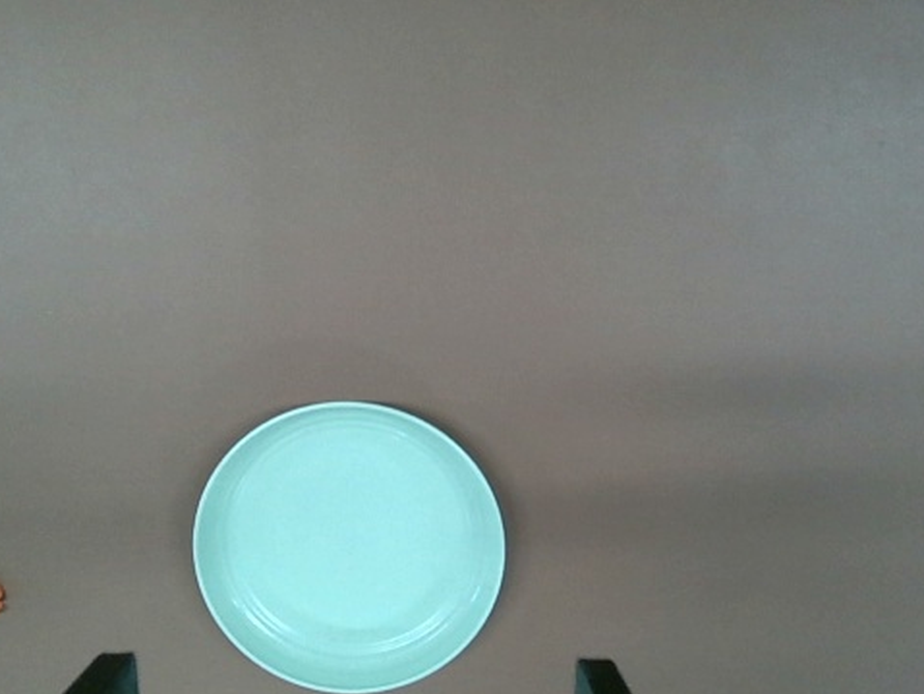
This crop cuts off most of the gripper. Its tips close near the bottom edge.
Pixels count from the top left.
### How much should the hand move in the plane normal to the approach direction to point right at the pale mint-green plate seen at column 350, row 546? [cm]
left: 2.7 centimeters, down: 7.3 centimeters

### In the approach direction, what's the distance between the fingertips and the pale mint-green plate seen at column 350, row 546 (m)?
approximately 0.326 meters

